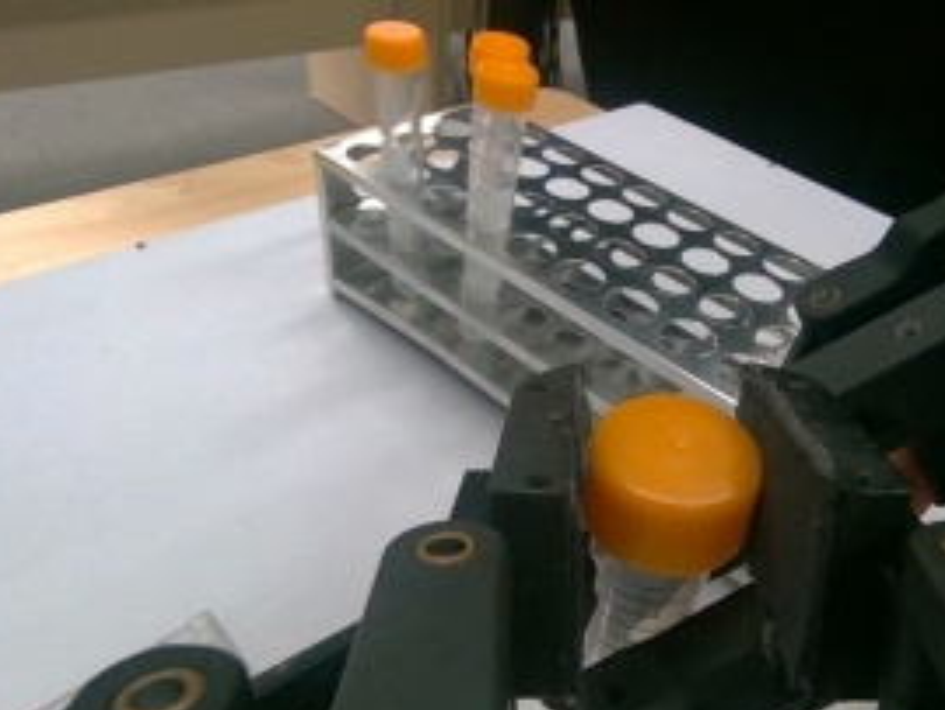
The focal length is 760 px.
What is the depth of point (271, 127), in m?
2.057
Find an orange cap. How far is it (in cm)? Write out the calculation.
Position in the image: (673, 456)
Edges: (640, 569), (696, 403)
Size in pixels = √((696 − 640)² + (569 − 403)²) = 175 px
Physical size ≈ 2.4 cm
Distance from the camera = focal length × physical size ÷ size in pixels = 760 × 2.4 ÷ 175 = 10.4 cm
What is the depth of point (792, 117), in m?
1.172
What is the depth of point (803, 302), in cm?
13.2
